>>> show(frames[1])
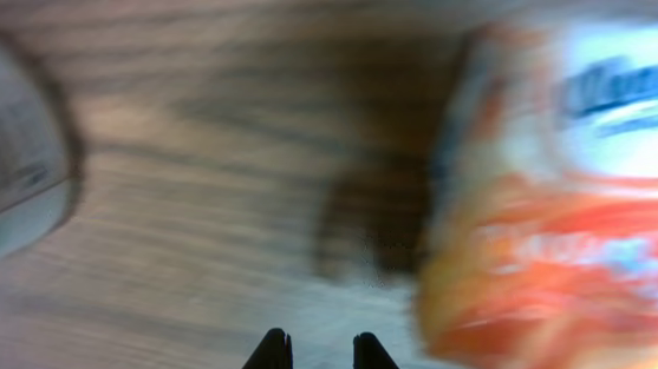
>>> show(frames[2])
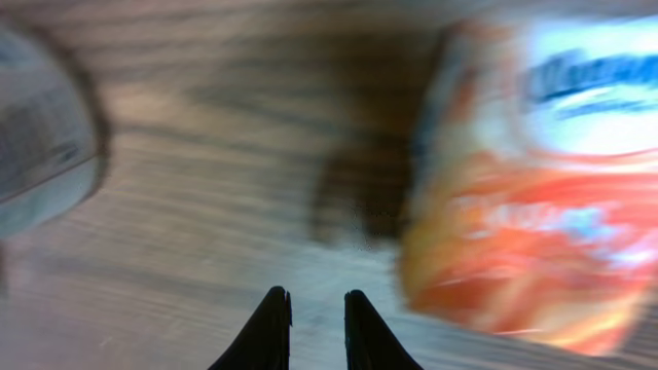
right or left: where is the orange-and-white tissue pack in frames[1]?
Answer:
right
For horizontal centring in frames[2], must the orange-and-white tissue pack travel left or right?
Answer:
left
